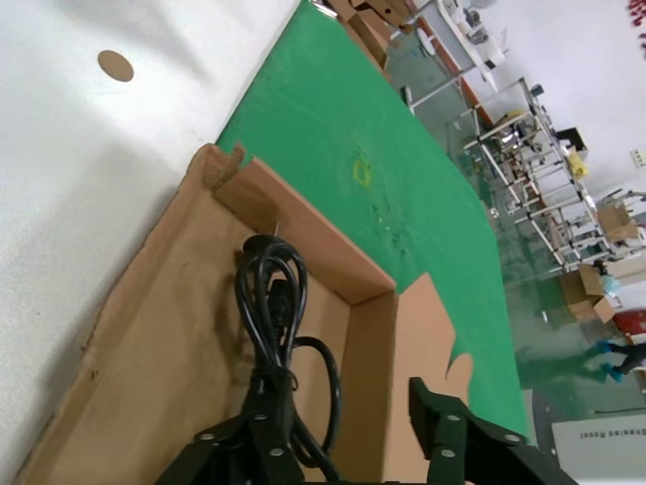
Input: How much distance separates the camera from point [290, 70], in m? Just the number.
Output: 0.48
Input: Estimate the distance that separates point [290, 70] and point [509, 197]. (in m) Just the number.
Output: 4.60
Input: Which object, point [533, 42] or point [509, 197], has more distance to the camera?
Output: point [509, 197]
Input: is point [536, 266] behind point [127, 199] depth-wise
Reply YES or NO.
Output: YES
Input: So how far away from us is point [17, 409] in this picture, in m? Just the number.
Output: 0.18
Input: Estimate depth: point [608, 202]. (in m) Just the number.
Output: 4.60
